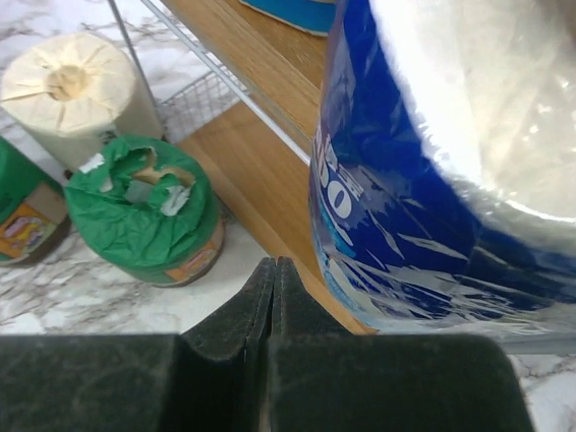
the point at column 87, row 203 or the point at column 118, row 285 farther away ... The point at column 118, row 285.
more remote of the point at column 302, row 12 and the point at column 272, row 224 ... The point at column 272, row 224.
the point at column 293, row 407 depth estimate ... 3.1 cm.
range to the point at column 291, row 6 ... 18.6 cm.
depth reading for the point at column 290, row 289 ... 11.0 cm.
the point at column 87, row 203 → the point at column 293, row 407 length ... 32.1 cm.
